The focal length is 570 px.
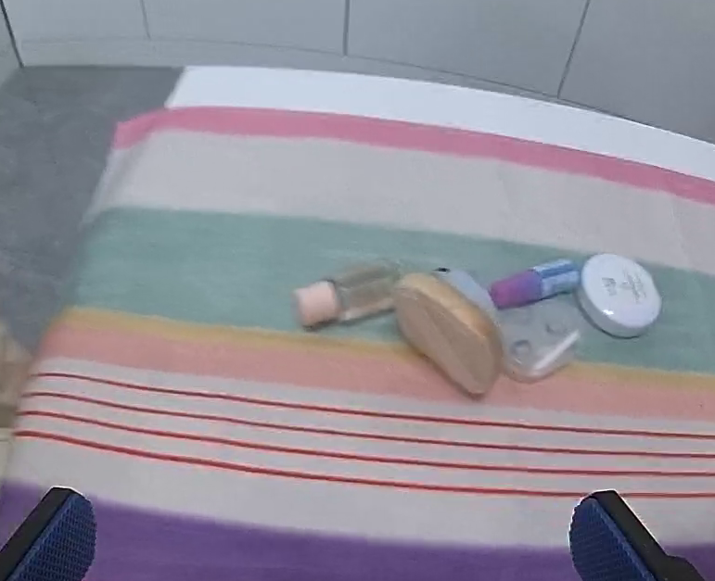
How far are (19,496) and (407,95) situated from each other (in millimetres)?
398

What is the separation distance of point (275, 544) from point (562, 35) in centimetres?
109.8

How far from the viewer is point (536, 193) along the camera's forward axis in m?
0.391

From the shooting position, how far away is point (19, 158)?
3.448 ft

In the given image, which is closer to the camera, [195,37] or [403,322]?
[403,322]

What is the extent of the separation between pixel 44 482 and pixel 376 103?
14.11 inches

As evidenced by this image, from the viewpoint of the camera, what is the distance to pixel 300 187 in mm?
375

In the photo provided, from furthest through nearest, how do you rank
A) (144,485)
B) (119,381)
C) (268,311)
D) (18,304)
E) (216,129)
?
(18,304), (216,129), (268,311), (119,381), (144,485)

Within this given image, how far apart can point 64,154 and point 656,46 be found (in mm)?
1239

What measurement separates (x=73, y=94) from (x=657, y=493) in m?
1.382

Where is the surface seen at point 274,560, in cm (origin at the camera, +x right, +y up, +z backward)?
(-3.7, -12.1, -23.5)

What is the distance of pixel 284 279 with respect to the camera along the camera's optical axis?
0.329 metres

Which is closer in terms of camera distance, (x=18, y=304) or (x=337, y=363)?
(x=337, y=363)

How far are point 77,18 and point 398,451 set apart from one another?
1.345 meters

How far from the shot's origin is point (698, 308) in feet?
1.126

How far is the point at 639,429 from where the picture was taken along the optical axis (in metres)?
0.287

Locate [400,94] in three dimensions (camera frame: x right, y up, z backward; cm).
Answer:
(3.6, 16.2, -45.0)

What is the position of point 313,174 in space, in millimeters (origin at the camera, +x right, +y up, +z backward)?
(-29, 79, -383)

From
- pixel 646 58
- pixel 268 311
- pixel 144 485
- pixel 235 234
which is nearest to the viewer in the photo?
pixel 144 485

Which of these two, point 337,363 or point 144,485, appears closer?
point 144,485

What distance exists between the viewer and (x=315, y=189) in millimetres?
374

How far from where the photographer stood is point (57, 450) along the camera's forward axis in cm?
25.3

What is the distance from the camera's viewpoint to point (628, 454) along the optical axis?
0.277 m
